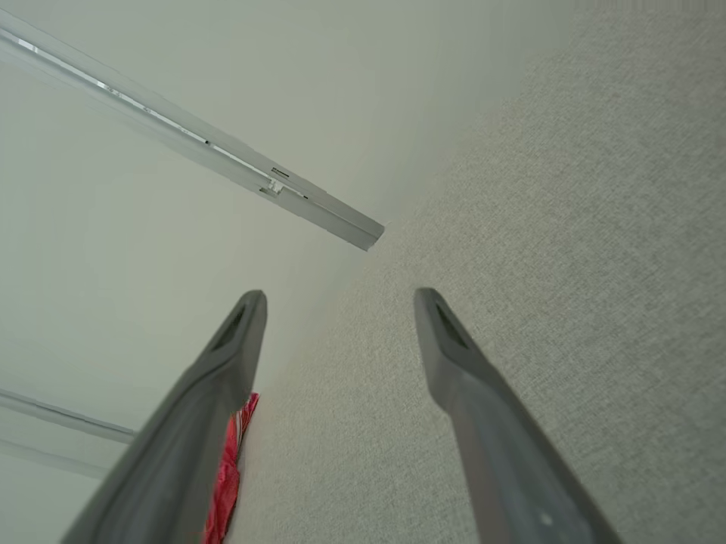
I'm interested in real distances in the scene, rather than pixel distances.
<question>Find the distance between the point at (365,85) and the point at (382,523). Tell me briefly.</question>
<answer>Around 62.7 cm, point to point.</answer>
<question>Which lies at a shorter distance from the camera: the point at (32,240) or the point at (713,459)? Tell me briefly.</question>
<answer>Going with the point at (713,459).</answer>
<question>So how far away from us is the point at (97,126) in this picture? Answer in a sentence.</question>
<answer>It's about 63.8 cm away.</answer>
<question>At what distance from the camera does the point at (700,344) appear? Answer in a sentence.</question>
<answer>It's about 14.9 cm away.</answer>
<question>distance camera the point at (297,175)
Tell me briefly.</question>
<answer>72.3 cm, roughly.</answer>
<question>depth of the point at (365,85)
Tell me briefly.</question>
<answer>64.0 cm, roughly.</answer>
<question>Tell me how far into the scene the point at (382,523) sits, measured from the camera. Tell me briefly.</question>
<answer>24.2 cm.</answer>
